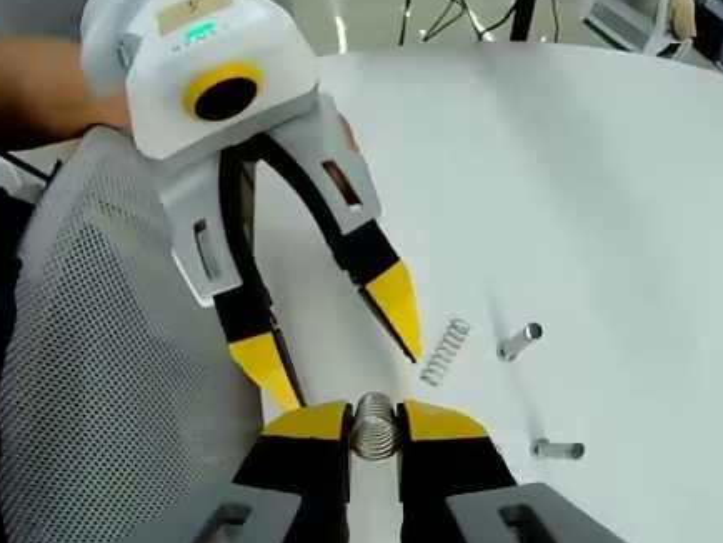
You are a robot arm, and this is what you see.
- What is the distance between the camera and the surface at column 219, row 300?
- 0.145 m
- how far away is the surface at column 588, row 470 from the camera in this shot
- 0.197 m
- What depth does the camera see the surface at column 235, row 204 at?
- 0.147 m
